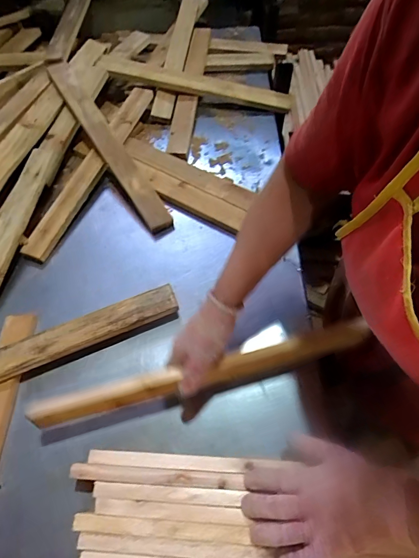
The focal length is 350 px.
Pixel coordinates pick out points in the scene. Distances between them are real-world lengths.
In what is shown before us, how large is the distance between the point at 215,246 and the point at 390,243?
0.448m

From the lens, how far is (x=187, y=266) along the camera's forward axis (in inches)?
27.10

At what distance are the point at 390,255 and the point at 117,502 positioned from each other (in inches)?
17.30

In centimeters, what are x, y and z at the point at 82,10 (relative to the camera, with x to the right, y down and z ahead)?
(-39.1, -83.2, 108.4)

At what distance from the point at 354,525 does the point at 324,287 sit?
1.078 m

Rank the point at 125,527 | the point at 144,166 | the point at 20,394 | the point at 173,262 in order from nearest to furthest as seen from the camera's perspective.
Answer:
the point at 125,527
the point at 20,394
the point at 173,262
the point at 144,166

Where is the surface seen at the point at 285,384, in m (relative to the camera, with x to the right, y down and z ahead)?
(0.121, 0.169, 0.560)

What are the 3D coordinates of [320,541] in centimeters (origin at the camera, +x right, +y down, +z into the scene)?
(12.2, 29.1, 38.8)

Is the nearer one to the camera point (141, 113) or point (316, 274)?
point (141, 113)

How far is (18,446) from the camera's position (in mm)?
537

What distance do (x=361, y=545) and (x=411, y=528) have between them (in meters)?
0.058

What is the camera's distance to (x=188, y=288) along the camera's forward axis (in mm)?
661

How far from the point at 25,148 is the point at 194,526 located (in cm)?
80.5

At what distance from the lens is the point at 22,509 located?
499 mm

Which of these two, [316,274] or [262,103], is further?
[316,274]

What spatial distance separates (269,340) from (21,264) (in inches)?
20.24

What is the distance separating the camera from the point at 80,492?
500 millimetres

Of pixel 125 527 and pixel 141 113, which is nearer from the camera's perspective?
pixel 125 527

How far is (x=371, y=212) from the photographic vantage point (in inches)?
11.26

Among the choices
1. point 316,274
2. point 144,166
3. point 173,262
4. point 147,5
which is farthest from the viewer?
point 316,274

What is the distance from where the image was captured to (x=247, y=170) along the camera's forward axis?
0.812 m

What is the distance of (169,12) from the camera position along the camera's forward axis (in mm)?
1108

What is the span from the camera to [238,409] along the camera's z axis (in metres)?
0.548
